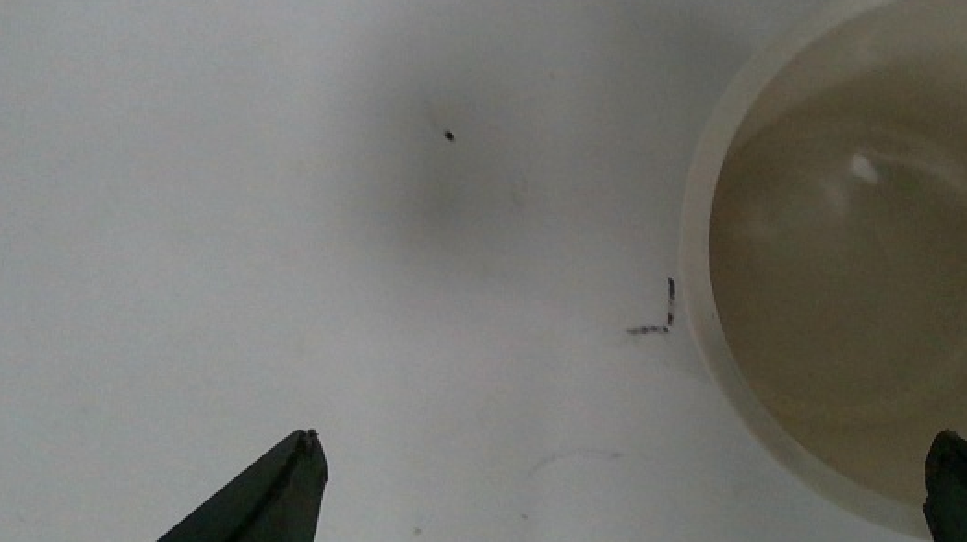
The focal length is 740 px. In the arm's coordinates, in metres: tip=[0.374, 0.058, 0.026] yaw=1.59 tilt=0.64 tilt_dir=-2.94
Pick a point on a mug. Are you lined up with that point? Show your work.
Mug: pixel (910, 244)
Where the gripper would land if lowered vertically: (616, 399)
Error right in the image ≈ 0.075 m
Error up in the image ≈ 0.042 m
Image right, in the arm's axes = (cos(yaw), sin(yaw)) = (cos(1.59), sin(1.59)) = (-0.019, 1.000)
Image up, in the arm's axes = (-sin(yaw), cos(yaw)) = (-1.000, -0.019)
Move = error right * image right + error up * image up = 0.075 * (-0.019, 1.000) + 0.042 * (-1.000, -0.019) = (-0.043, 0.074) m
Goal = tip + move = (0.374, 0.058) + (-0.043, 0.074) = (0.331, 0.132) m
Length of the move = sqrt((-0.043)^2 + 0.074^2) = 0.086 m
Lined up (within 0.02 m)? 0.086 >= 0.02, so no
